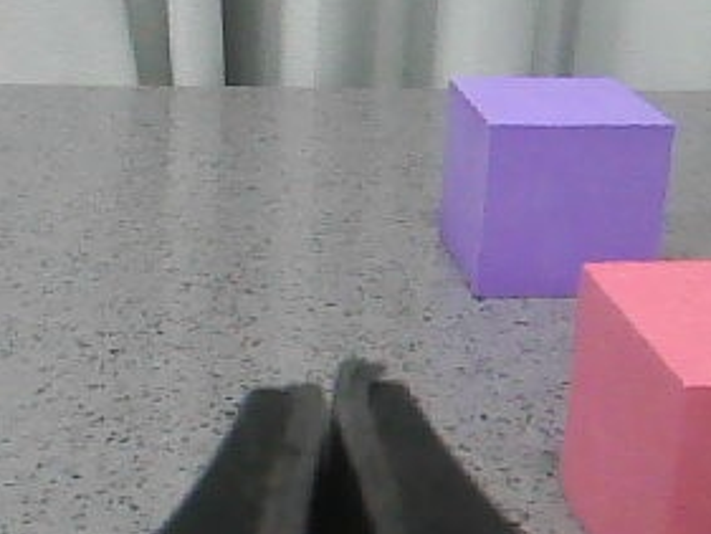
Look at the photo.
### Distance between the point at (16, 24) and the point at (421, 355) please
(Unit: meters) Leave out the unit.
0.353

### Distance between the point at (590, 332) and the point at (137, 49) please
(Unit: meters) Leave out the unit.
0.423

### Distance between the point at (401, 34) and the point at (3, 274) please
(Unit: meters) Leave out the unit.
0.328

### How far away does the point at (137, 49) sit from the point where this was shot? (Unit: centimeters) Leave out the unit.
64.9

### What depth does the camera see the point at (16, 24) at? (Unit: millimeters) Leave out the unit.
624

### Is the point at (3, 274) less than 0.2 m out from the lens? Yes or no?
No

